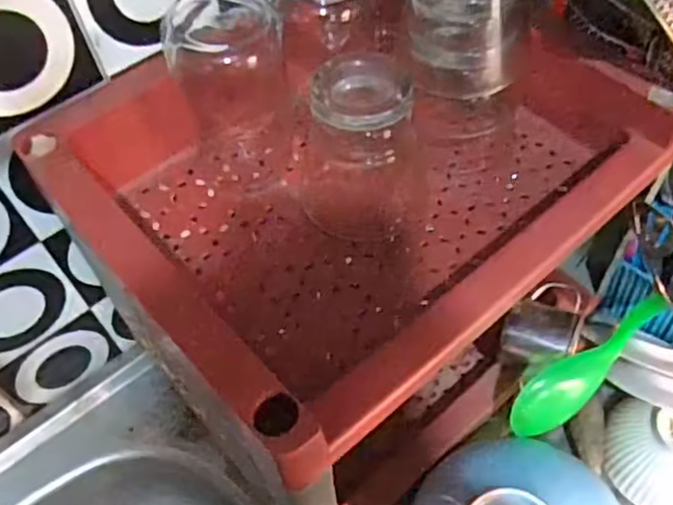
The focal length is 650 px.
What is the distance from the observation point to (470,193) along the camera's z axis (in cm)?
47.4

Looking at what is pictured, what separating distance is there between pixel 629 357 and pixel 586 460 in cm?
9.5

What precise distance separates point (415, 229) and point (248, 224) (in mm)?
119

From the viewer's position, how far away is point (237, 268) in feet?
1.47

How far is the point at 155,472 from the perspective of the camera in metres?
0.63

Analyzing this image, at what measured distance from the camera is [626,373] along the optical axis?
0.55m

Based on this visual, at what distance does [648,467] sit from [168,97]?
1.579 ft

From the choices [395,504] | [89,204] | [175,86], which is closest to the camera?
[89,204]

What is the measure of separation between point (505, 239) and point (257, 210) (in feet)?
0.58

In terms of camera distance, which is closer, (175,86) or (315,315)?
(315,315)

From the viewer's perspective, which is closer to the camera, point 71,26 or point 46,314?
point 71,26

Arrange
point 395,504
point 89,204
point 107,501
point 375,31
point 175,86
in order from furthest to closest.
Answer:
point 107,501 > point 395,504 > point 175,86 > point 375,31 > point 89,204

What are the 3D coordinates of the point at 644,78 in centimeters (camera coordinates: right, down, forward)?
(20.4, -11.5, 42.3)

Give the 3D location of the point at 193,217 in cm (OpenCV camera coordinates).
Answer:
(-10.2, -2.5, 47.0)

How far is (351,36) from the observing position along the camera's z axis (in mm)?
432

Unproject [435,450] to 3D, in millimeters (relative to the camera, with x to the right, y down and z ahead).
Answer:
(84, 168, 545)

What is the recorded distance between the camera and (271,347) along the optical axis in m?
0.40

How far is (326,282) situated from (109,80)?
0.21 metres

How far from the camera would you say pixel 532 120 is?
0.51m

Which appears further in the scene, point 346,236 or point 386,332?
point 346,236

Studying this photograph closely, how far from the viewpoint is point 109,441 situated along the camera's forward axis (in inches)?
24.50

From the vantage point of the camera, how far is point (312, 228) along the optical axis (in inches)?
18.30

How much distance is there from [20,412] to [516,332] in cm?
44.7
